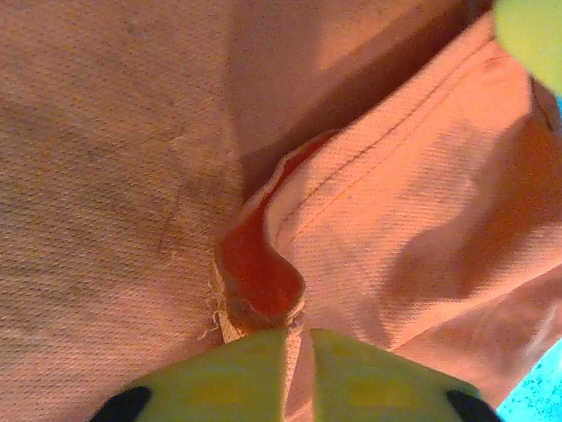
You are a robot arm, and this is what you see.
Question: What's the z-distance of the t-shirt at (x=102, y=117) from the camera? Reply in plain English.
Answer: Measured from the camera, the t-shirt at (x=102, y=117) is 9.9 cm away.

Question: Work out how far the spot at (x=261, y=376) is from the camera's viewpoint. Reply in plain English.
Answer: The spot at (x=261, y=376) appears at a camera distance of 6.8 cm.

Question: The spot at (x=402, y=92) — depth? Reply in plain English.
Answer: From the lens, the spot at (x=402, y=92) is about 12.2 cm away.

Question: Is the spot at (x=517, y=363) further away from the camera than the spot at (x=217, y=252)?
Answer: yes

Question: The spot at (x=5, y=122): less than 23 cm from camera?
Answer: yes

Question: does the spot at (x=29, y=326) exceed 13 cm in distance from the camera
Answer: no

